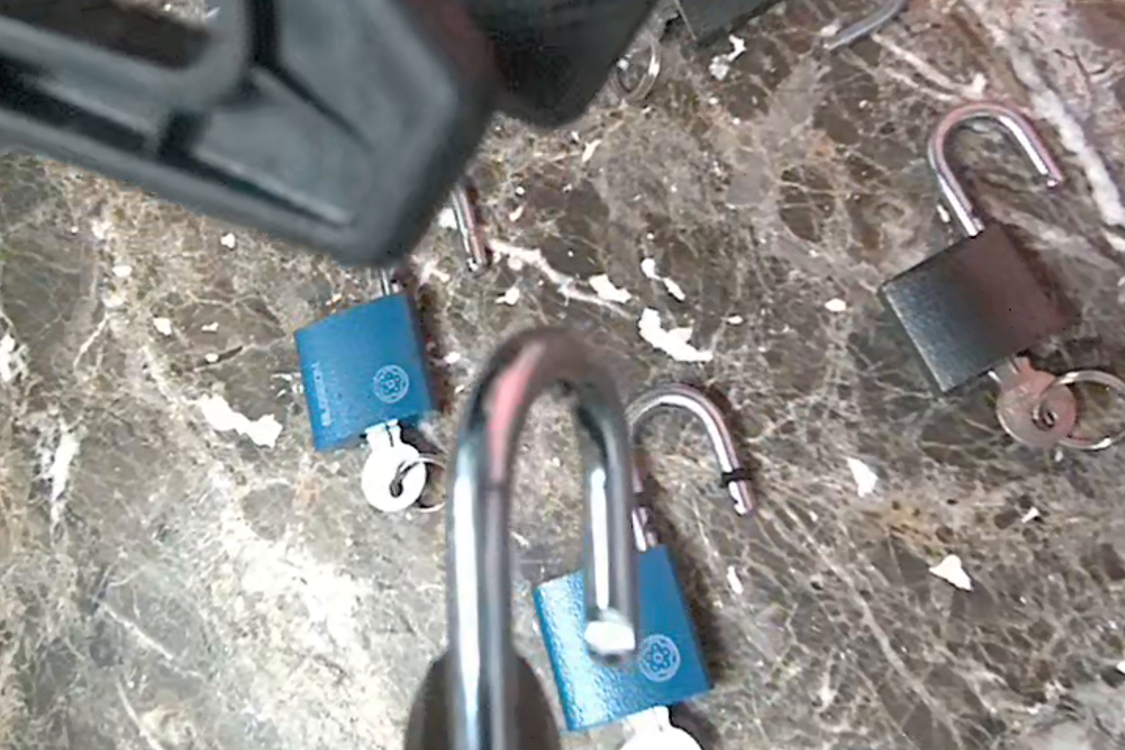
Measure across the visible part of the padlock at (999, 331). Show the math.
True size: about 7.7 cm
Edge pixels: (939, 124), (1033, 446)
Size in pixels = sqrt((1033 - 939)^2 + (446 - 124)^2) = 335 px
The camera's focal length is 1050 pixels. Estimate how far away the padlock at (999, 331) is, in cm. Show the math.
Distance = focal length * true size / size in pixels = 1050 * 7.7 / 335 = 24.1 cm
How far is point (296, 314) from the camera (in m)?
0.33
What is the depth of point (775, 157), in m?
0.29
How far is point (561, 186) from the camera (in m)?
0.31
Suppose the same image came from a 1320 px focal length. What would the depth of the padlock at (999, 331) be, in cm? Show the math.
Distance = focal length * true size / size in pixels = 1320 * 7.7 / 335 = 30.3 cm
